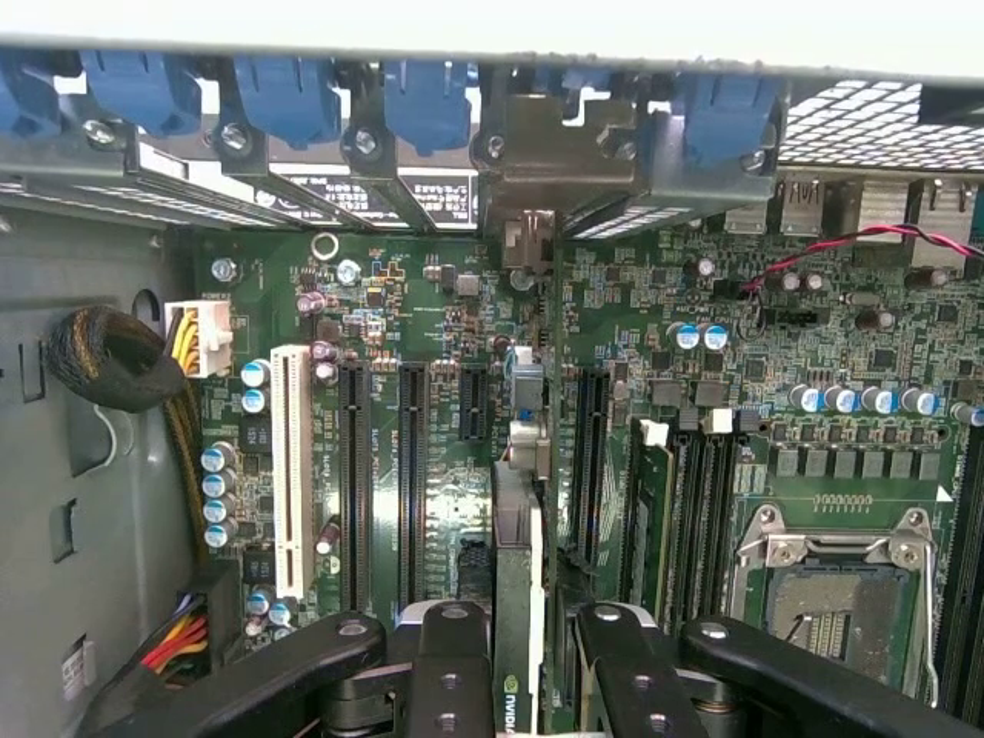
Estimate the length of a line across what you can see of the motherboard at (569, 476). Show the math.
Actual span: about 27.0 cm
Edge pixels: (206, 484), (963, 469)
Span in pixels = sqrt((963 - 206)^2 + (484 - 469)^2) = 757 px
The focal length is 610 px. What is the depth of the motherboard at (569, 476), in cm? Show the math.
Distance = focal length * actual span / span in pixels = 610 * 27.0 / 757 = 21.8 cm
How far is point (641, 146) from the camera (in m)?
0.09
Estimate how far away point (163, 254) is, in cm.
19.5
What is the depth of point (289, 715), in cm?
8.5
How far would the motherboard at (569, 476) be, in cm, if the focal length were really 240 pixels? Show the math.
Distance = focal length * actual span / span in pixels = 240 * 27.0 / 757 = 8.6 cm
